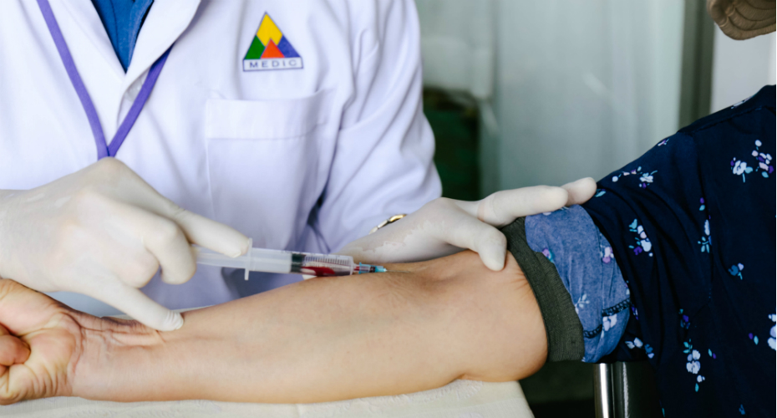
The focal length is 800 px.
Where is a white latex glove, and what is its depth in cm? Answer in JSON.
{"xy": [464, 225], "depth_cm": 48.4}
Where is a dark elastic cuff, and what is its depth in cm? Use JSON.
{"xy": [547, 296], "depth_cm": 46.0}
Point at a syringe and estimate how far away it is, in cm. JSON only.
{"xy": [286, 262], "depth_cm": 45.9}
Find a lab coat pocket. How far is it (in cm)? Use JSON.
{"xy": [265, 164], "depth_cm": 56.7}
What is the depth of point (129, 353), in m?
0.443
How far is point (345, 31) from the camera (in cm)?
57.2
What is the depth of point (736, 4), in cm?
48.0
